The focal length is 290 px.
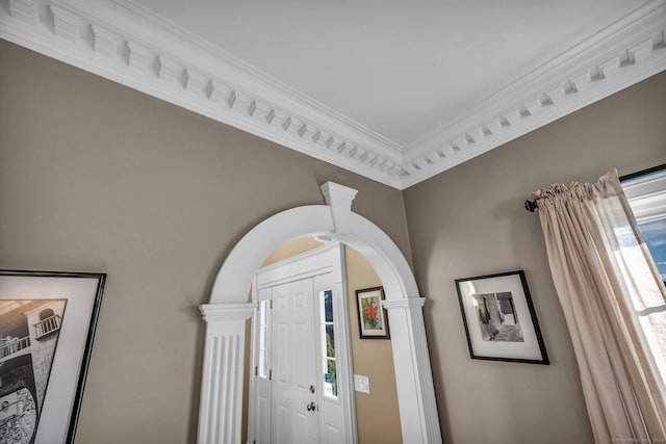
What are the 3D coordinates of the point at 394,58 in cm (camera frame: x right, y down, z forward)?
(33, -86, 154)

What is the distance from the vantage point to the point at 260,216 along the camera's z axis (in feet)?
5.26

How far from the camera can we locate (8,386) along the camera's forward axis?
0.86 meters

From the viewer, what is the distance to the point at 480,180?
80.0 inches

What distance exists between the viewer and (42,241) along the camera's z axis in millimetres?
1007

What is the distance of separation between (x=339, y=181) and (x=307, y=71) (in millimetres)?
753

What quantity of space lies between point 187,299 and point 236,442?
0.62 metres

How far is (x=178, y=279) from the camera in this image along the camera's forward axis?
125cm

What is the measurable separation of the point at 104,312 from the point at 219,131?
1.00 m

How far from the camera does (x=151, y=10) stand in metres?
1.25

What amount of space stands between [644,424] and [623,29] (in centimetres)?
180

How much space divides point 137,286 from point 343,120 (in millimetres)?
1519

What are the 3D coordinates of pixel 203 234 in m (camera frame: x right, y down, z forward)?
(-0.61, 0.06, 1.37)

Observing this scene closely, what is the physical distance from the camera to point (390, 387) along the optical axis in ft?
7.61

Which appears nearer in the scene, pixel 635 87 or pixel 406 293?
pixel 635 87

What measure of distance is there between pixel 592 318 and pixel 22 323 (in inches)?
89.8

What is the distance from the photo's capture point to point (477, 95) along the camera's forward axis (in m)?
1.83

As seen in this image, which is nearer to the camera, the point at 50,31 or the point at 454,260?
the point at 50,31

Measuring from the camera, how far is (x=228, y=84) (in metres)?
1.54

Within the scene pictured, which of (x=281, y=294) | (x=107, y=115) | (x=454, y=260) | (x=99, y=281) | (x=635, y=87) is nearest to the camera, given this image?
(x=99, y=281)

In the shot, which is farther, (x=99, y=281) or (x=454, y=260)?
(x=454, y=260)

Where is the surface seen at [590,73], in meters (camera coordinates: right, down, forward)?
(1.38, -0.80, 1.56)

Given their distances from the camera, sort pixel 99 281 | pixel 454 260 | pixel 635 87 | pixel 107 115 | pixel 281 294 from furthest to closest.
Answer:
1. pixel 281 294
2. pixel 454 260
3. pixel 635 87
4. pixel 107 115
5. pixel 99 281
